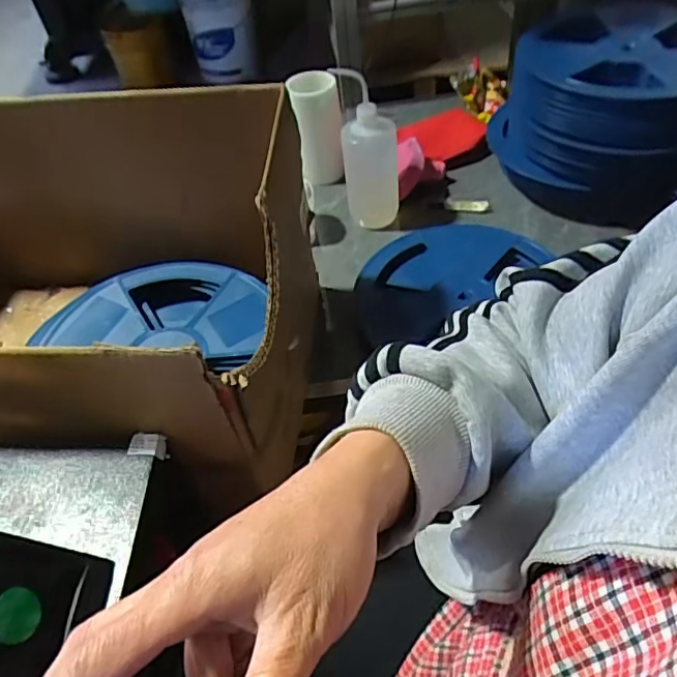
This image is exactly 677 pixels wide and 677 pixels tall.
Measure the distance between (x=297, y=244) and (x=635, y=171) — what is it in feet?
1.836

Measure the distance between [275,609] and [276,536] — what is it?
0.078 ft

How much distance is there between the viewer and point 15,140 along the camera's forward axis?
2.782 ft

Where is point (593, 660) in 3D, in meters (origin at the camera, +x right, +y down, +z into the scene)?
(0.107, 0.135, 0.243)

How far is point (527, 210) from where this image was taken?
3.480 ft

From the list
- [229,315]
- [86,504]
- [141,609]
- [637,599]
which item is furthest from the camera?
[229,315]

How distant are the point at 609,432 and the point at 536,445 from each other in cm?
3.8

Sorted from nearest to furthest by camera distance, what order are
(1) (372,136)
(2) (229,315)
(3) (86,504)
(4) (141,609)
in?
(4) (141,609), (3) (86,504), (2) (229,315), (1) (372,136)

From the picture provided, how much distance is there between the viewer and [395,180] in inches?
42.12

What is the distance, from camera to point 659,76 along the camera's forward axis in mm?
890

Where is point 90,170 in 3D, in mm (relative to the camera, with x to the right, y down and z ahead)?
(-404, -274, 944)

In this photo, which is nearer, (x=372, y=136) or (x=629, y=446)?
(x=629, y=446)

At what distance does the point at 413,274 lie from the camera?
3.140 feet

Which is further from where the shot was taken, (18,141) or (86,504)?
(18,141)

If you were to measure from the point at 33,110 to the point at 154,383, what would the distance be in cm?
57.8

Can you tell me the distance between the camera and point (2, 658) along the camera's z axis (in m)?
0.366

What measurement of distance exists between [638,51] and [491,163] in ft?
1.038

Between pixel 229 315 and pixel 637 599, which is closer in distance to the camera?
pixel 637 599

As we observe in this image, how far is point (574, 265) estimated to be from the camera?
0.358 metres

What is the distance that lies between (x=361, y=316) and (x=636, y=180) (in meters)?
0.497

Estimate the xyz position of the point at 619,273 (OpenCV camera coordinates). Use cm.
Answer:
(14.2, -3.3, 29.3)

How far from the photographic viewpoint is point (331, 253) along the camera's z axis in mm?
1033

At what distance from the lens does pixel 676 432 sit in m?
0.236
